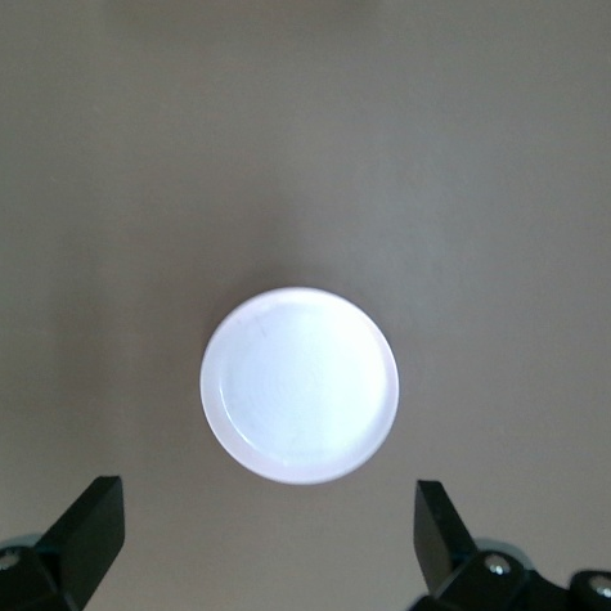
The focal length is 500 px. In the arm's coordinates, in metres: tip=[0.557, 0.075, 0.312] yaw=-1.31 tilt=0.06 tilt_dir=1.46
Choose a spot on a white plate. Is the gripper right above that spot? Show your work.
White plate: at (299, 372)
Where the gripper would land: (310, 342)
Error right in the picture ≈ -0.012 m
Error up in the picture ≈ -0.029 m
Picture right, in the arm's axes = (cos(yaw), sin(yaw)) = (cos(-1.31), sin(-1.31)) = (0.258, -0.966)
Picture up, in the arm's axes = (-sin(yaw), cos(yaw)) = (0.966, 0.258)
Move = error right × picture right + error up × picture up = -0.012 × (0.258, -0.966) + (-0.029) × (0.966, 0.258) = (-0.031, 0.004) m
Goal = tip + move = (0.557, 0.075) + (-0.031, 0.004) = (0.526, 0.079) m
Distance to move = √((-0.031)² + 0.004²) = 0.031 m
Lined up (within 0.02 m)? 0.031 ≥ 0.02, so no
